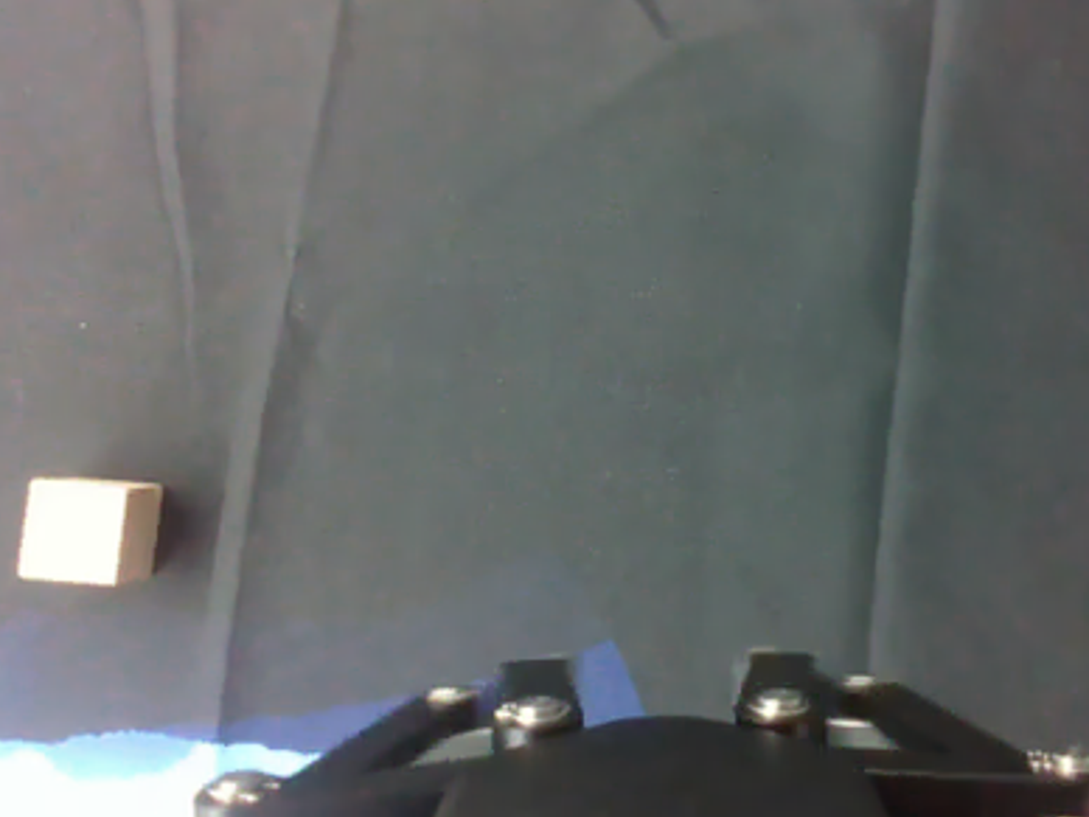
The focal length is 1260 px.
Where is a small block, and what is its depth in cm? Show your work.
Position in the image: (91, 517)
Opposite edges: (85, 582), (94, 481)
Apparent span = √((94 - 85)² + (582 - 481)²) = 101 px
Actual span ≈ 3.0 cm
Distance = focal length × actual span / apparent span = 1260 × 3.0 / 101 = 37.4 cm
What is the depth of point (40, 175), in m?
0.425
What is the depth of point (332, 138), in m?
0.427
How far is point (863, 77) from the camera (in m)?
0.432
